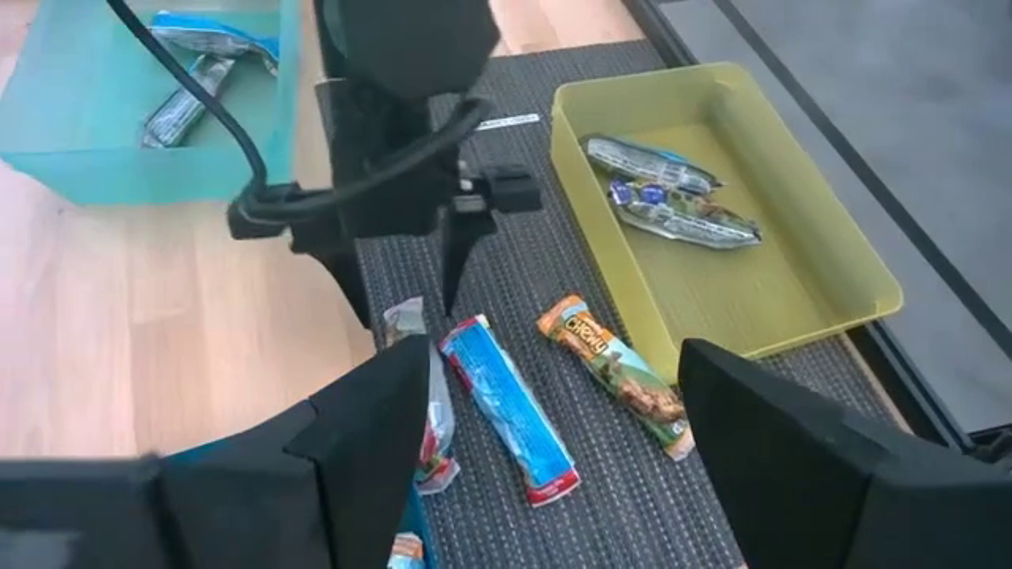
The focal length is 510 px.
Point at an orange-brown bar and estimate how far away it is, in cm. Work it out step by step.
Position in the image: (615, 372)
Edges: (608, 391), (641, 357)
Span in pixels = √((641 − 608)² + (391 − 357)²) = 47 px
Physical span ≈ 3.3 cm
Depth = focal length × physical span ÷ span in pixels = 510 × 3.3 ÷ 47 = 35.8 cm
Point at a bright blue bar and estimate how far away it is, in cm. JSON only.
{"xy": [509, 406], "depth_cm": 33.6}
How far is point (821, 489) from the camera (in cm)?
6.4
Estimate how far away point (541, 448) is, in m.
0.324
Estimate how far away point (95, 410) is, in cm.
33.1
